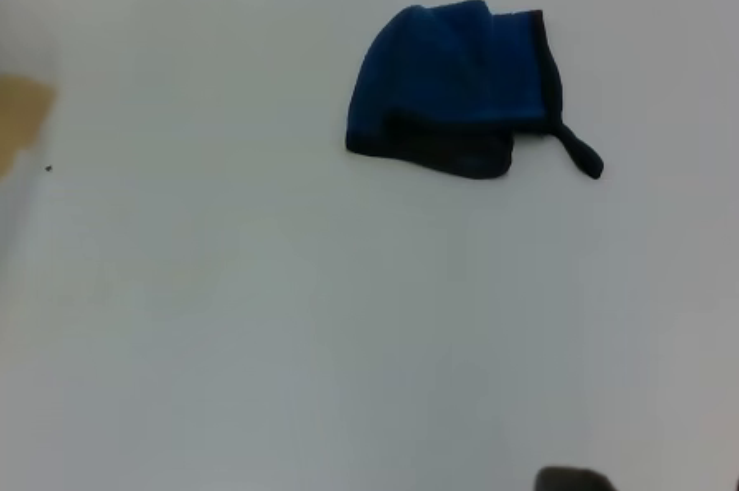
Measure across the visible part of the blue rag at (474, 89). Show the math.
True span ≈ 12.6 cm
Edge pixels: (354, 91), (560, 88)
Apparent span = √((560 - 354)² + (91 - 88)²) = 206 px
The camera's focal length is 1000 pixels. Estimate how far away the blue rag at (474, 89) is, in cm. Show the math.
Distance = focal length × true span / apparent span = 1000 × 12.6 / 206 = 61.2 cm
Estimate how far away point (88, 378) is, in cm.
53.0
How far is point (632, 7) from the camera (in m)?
0.66
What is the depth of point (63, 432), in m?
0.51
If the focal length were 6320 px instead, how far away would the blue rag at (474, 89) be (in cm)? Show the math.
Distance = focal length × true span / apparent span = 6320 × 12.6 / 206 = 386.6 cm
